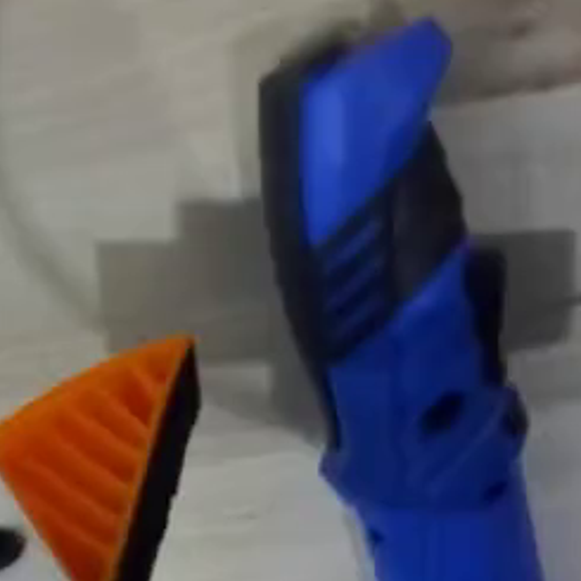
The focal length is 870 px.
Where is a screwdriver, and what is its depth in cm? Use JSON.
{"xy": [423, 532], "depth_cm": 22.8}
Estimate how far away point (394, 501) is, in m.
0.225
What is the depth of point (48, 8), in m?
0.205
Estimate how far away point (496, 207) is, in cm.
23.4
